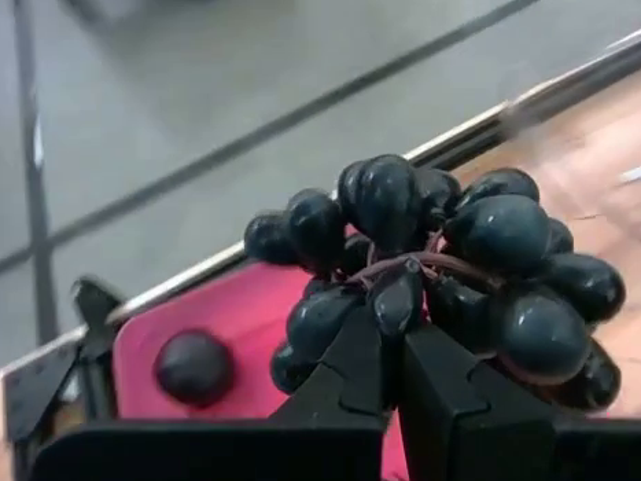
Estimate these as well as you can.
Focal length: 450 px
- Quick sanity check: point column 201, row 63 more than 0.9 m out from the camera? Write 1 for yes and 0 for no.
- 1
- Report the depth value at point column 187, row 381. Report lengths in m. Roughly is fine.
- 0.3 m
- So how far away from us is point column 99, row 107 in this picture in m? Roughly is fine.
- 2.1 m
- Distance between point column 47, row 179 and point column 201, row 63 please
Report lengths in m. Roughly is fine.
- 0.9 m
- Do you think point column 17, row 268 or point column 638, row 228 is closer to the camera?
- point column 638, row 228
